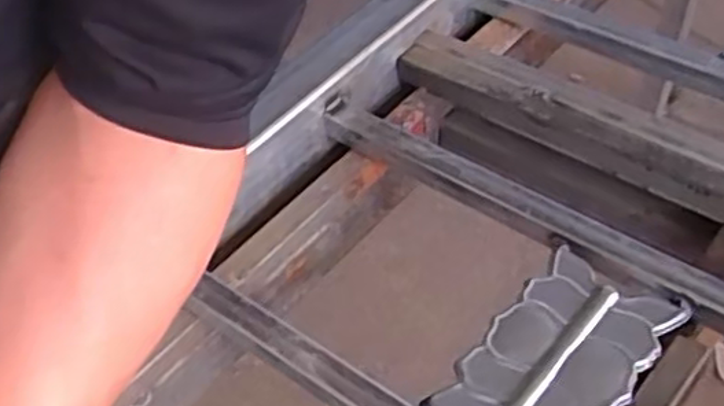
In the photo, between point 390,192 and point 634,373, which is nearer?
point 634,373

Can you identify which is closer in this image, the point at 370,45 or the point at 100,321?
the point at 100,321

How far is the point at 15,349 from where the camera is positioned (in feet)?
1.042

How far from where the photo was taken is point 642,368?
0.440 m

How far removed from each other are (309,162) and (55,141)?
0.270 metres

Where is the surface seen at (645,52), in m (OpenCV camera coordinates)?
(0.203, -0.107, 0.633)

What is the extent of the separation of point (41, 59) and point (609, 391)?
31.3cm

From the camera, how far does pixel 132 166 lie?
330mm

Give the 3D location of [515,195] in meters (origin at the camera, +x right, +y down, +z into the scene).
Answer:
(0.093, -0.004, 0.526)

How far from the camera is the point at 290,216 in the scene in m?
0.558

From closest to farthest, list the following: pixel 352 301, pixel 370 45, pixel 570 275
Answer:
1. pixel 570 275
2. pixel 370 45
3. pixel 352 301

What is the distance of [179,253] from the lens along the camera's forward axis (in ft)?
1.127

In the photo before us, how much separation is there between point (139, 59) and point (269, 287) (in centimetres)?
27.7

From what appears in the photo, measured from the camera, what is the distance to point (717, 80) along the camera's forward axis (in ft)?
1.903

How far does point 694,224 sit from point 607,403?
0.559 feet

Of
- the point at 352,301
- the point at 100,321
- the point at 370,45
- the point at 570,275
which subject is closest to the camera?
the point at 100,321

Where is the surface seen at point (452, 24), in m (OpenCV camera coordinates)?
(0.070, -0.138, 0.679)

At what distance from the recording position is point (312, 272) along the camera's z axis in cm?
58.2

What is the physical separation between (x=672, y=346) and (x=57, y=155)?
0.318 meters

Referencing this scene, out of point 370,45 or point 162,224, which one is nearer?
point 162,224

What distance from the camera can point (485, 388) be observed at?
0.435 meters

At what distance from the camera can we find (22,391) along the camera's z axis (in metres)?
0.316

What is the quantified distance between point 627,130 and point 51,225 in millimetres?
378
